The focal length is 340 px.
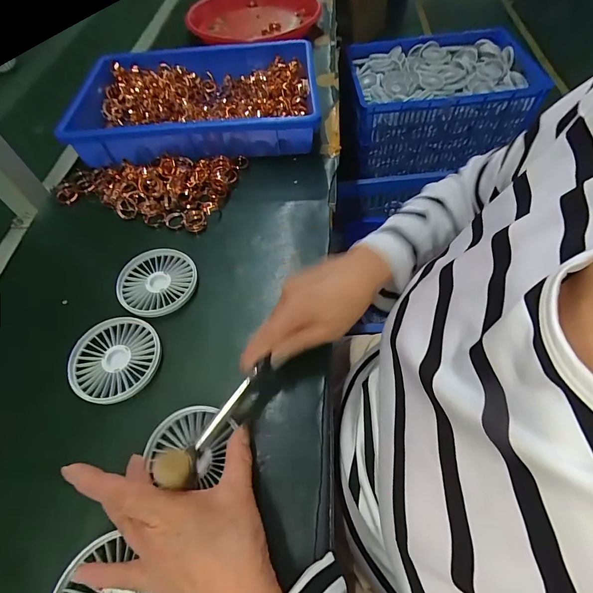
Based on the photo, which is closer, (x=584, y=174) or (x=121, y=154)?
(x=584, y=174)

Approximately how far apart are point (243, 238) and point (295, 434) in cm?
24.1

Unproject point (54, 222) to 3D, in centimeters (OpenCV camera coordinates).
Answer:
(-32.6, -9.9, 46.3)

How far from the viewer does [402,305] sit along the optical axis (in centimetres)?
28.2

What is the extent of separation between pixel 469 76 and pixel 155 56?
4.285 ft

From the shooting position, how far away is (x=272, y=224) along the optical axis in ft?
1.457

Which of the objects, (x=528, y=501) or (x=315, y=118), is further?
(x=315, y=118)

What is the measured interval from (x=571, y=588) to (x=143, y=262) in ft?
1.407

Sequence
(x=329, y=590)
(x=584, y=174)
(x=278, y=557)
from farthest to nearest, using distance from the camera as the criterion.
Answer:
(x=278, y=557), (x=329, y=590), (x=584, y=174)

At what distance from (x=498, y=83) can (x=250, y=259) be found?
1413 mm

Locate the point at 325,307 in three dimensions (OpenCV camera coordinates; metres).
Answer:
(0.025, 0.009, 0.296)

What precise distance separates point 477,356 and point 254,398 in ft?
0.712

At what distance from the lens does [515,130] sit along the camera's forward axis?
1.312m

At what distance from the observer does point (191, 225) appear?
17.09 inches

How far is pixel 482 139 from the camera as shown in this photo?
133.1cm

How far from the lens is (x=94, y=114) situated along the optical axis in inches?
20.27

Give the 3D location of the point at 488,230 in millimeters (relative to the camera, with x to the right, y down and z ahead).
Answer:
(142, -48, 254)

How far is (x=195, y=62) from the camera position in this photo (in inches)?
23.06

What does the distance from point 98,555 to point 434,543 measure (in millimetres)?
251

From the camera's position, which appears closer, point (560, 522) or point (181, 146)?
point (560, 522)

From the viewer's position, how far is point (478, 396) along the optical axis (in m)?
0.184

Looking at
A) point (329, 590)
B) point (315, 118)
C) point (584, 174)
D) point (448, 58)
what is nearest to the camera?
point (584, 174)

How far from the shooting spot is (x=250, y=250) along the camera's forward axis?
1.395 feet
